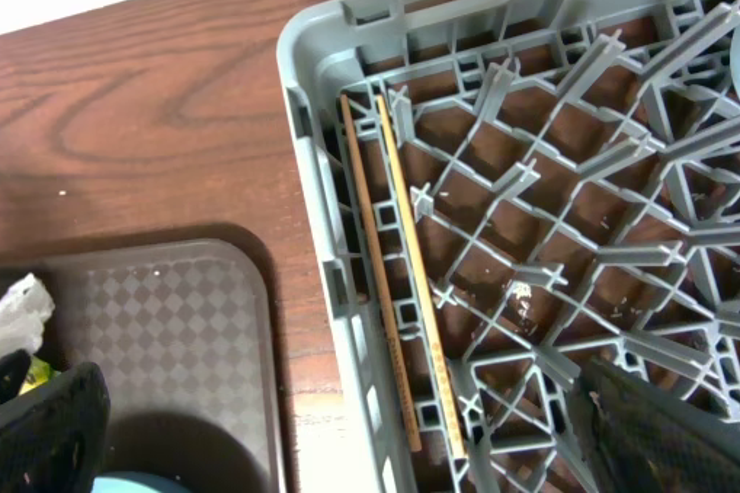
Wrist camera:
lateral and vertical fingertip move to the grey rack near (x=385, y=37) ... 3.1cm right, then 5.9cm up.
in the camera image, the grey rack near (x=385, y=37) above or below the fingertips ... Above.
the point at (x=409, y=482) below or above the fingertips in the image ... Below.
